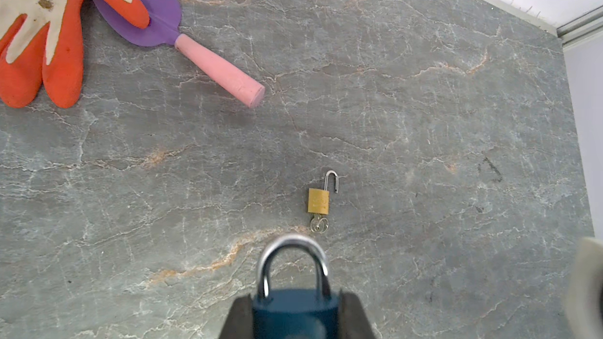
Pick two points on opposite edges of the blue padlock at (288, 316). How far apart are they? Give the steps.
True size: about 2.1 cm
Edges: (253, 316), (337, 316)
Size in the image = 337 - 253 = 84 px
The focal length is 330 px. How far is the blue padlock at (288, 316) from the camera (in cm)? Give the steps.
Depth = focal length * true size / size in the image = 330 * 2.1 / 84 = 8.2 cm
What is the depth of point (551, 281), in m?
0.47
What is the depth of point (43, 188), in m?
0.27
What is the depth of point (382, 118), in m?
0.43
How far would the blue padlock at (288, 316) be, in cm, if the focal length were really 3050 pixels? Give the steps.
Depth = focal length * true size / size in the image = 3050 * 2.1 / 84 = 76.2 cm
